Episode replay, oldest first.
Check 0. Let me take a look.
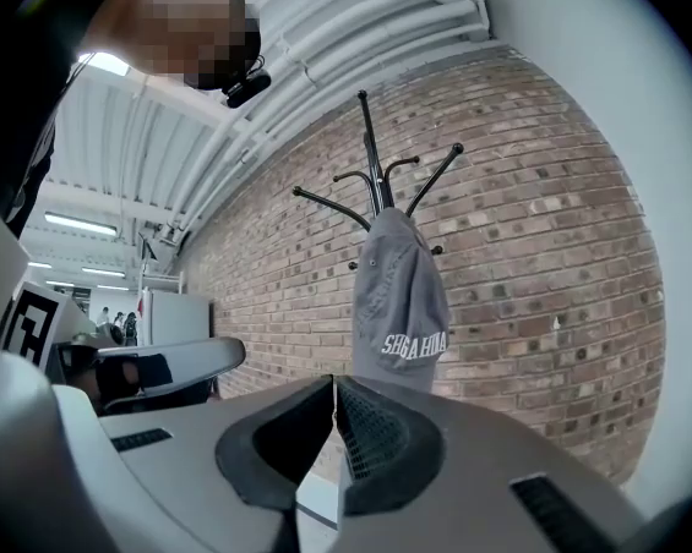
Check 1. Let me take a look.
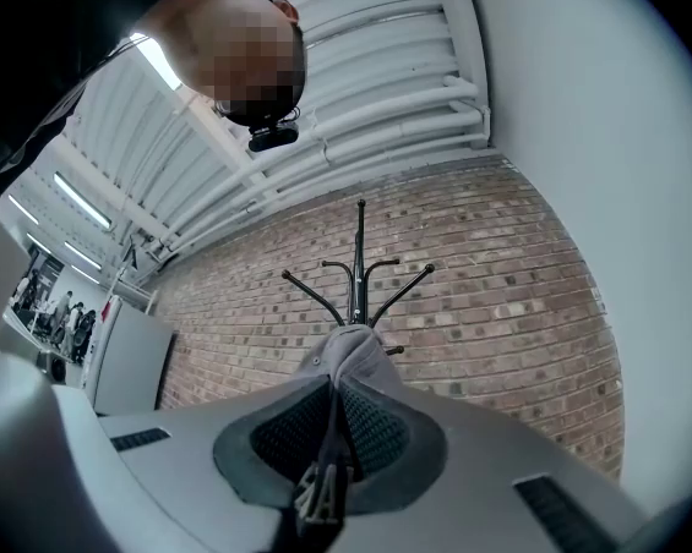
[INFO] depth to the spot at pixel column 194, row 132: 109.0 cm
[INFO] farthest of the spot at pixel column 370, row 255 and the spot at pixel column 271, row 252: the spot at pixel column 271, row 252
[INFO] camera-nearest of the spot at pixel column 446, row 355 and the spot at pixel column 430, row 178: the spot at pixel column 446, row 355
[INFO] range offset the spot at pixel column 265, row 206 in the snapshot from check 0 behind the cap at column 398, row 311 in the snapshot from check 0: 98.5 cm
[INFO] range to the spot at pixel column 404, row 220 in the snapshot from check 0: 22.8 cm
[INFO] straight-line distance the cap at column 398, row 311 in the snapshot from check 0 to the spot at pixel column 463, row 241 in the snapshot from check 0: 50.4 cm
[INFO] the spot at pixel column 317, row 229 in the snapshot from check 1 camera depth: 114.9 cm
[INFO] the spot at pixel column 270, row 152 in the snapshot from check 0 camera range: 128.8 cm
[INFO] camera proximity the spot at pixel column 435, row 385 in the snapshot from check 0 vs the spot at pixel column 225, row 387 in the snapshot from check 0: the spot at pixel column 435, row 385 in the snapshot from check 0
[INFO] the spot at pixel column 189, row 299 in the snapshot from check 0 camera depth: 124.3 cm
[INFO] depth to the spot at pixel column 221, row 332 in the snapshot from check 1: 99.3 cm
